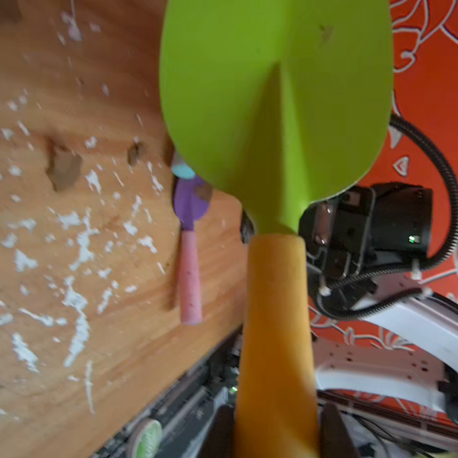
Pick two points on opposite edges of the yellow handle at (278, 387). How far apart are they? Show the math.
Actual span ~ 1.8 cm
Endpoints: (238, 387), (315, 387)
Span in pixels = 315 - 238 = 77 px
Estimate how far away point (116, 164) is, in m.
0.30
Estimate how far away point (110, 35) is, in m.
0.28
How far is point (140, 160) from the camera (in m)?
0.33
